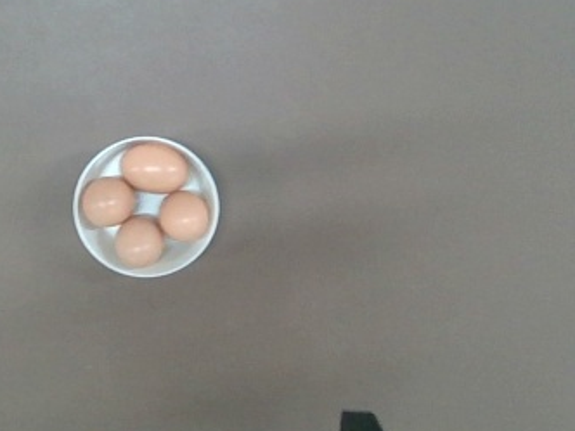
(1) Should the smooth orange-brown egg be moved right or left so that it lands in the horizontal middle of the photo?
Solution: Right.
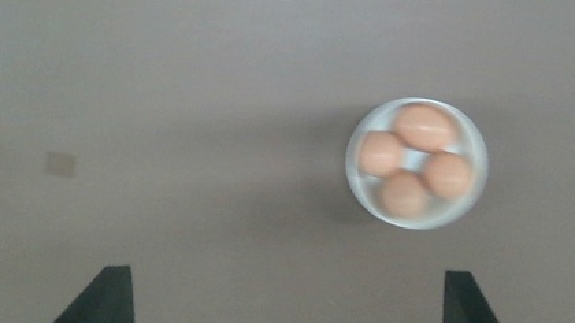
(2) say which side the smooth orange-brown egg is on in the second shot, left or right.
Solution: Right.
